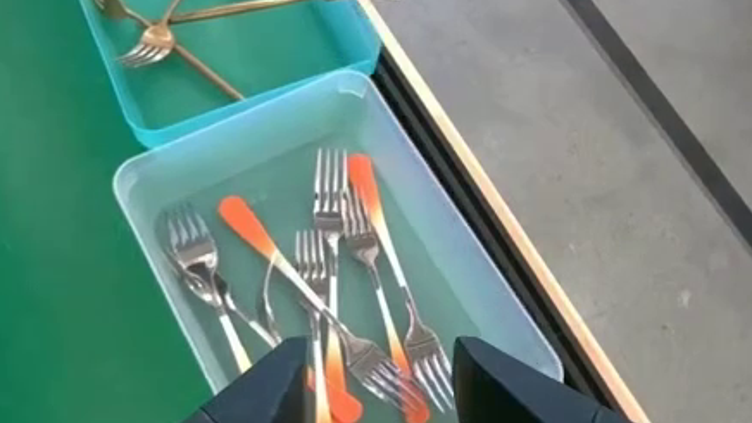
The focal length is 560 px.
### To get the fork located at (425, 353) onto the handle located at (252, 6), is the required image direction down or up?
up

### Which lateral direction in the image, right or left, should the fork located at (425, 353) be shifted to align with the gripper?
left

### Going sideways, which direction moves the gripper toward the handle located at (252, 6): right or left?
left

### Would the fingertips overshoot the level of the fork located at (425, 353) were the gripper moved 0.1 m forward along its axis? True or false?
false

